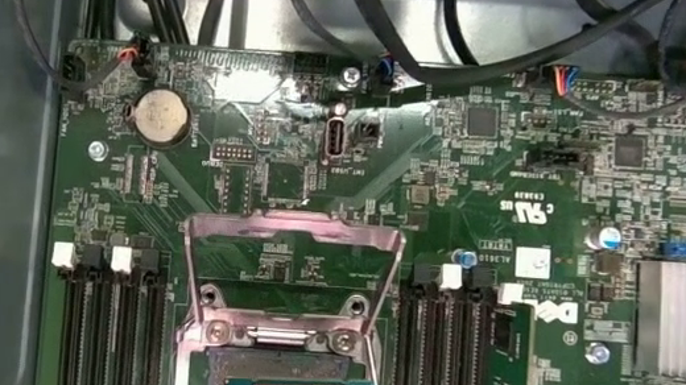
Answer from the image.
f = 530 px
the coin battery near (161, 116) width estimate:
0.02 m
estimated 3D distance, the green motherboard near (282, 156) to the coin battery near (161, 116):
0.05 m
